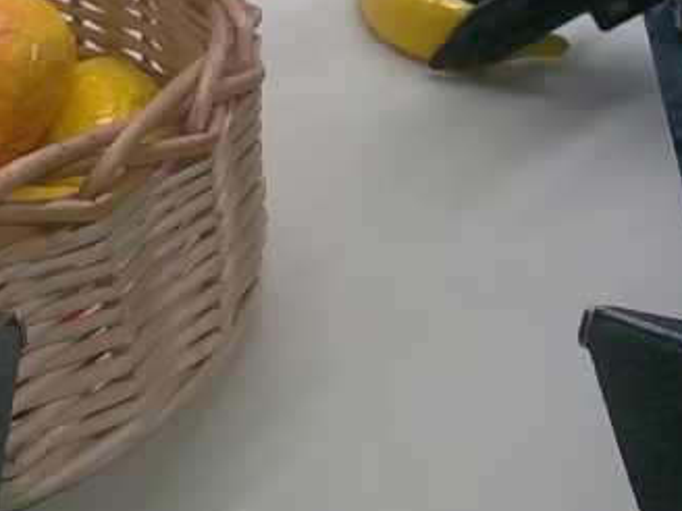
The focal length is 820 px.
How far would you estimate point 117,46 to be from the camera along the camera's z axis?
29.4 cm

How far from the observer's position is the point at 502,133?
0.40 meters

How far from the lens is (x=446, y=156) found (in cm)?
37.8

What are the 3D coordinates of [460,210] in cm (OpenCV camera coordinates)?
(4.7, -1.8, 34.6)

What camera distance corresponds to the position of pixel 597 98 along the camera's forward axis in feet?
1.41

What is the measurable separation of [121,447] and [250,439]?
4.5cm

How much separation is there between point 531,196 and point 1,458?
0.30m

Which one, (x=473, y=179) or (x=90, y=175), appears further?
(x=473, y=179)

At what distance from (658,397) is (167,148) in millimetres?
110

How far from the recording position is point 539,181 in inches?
14.45

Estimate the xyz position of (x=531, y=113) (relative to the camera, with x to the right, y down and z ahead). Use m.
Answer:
(0.089, -0.068, 0.413)

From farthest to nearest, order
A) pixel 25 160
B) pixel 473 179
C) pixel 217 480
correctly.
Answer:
pixel 473 179 → pixel 217 480 → pixel 25 160

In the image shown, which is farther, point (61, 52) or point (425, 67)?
point (425, 67)

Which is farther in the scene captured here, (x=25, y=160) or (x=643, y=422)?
(x=25, y=160)

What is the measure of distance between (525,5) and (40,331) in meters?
0.30

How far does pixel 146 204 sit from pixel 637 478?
11.4cm

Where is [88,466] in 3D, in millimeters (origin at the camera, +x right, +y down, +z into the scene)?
(-64, 54, 201)

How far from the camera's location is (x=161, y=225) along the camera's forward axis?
0.18 meters

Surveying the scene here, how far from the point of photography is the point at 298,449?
239 mm

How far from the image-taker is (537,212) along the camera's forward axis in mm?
349

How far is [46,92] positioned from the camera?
227mm

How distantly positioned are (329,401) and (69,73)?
5.03 inches

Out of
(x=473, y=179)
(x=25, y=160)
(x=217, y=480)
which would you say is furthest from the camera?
(x=473, y=179)
